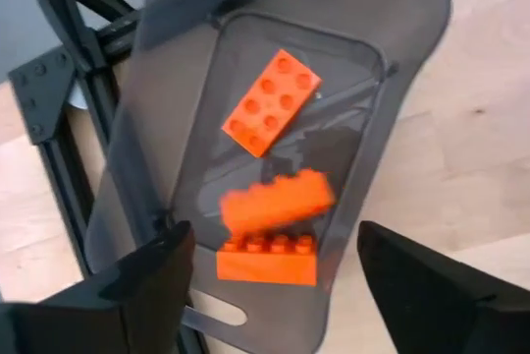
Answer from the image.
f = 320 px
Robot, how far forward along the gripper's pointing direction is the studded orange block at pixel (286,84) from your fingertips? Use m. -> 0.102
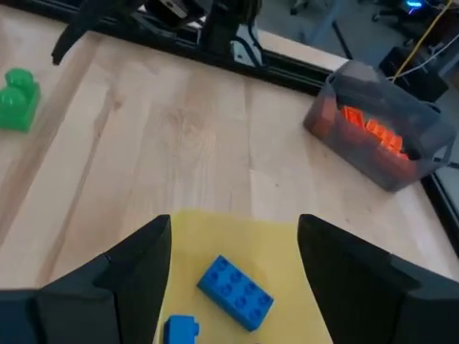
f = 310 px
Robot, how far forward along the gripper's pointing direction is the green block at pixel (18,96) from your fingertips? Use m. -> 0.226
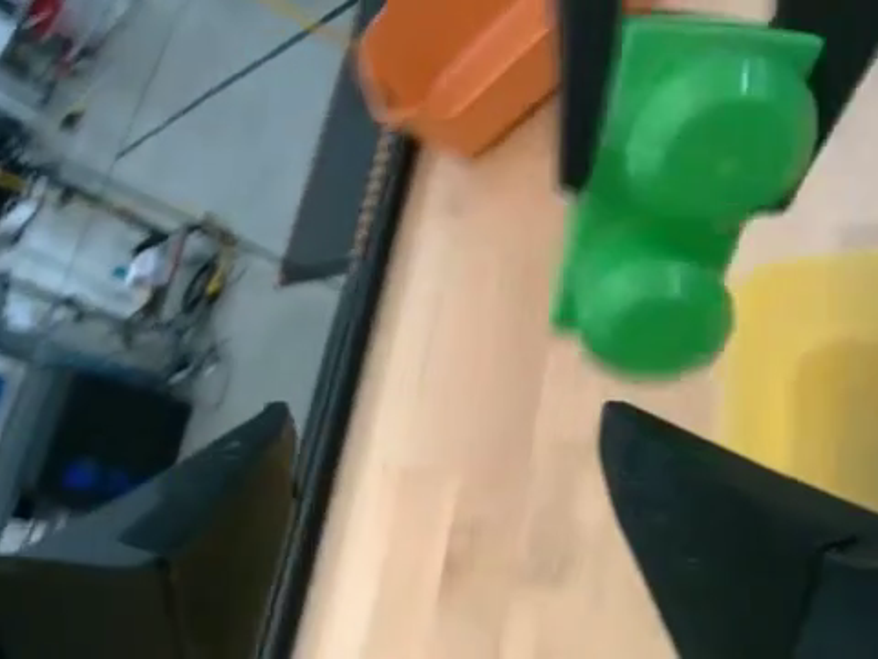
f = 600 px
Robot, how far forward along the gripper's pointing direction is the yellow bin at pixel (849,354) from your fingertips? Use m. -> 0.131
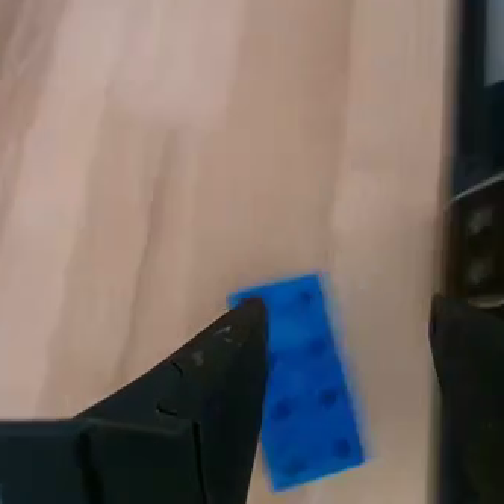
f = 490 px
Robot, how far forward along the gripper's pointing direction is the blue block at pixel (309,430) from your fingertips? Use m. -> 0.025
